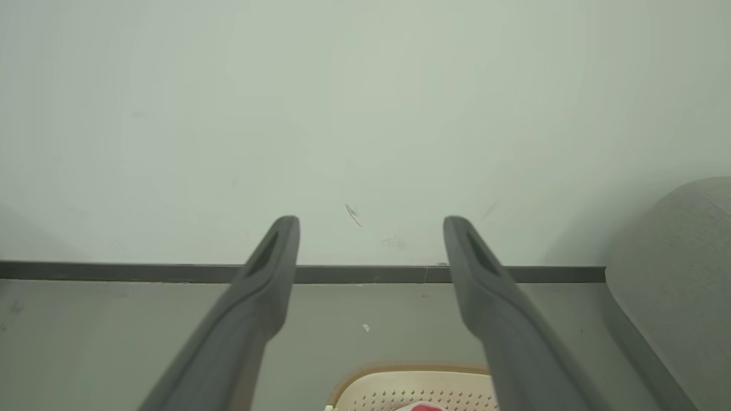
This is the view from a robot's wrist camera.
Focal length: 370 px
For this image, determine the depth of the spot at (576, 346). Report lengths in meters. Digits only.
0.653
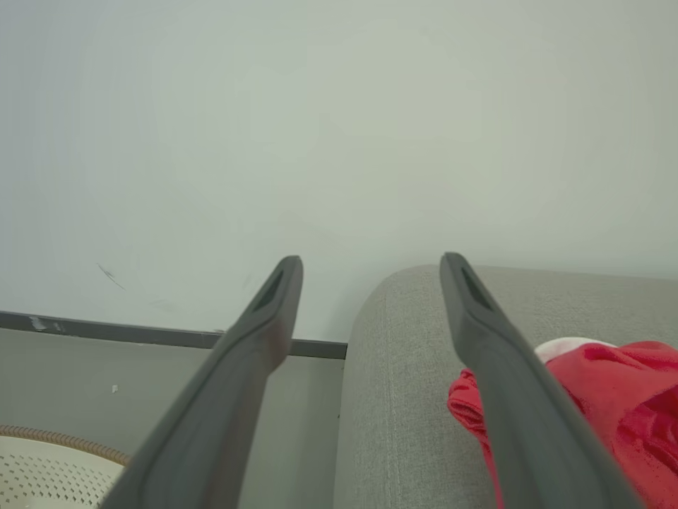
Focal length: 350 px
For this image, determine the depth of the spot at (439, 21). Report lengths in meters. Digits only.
0.377
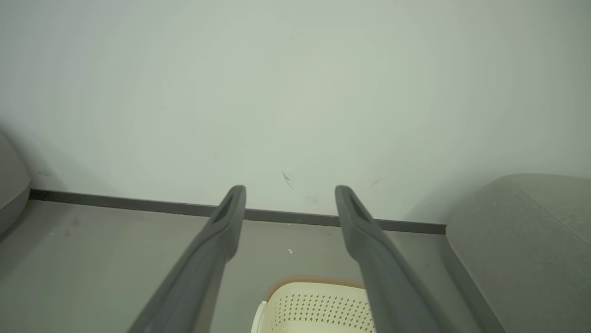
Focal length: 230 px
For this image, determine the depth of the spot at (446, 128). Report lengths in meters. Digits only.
0.548
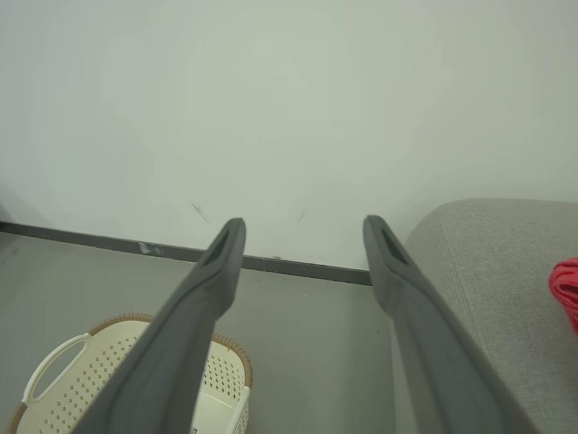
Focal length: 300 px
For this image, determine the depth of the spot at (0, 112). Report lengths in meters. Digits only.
0.687
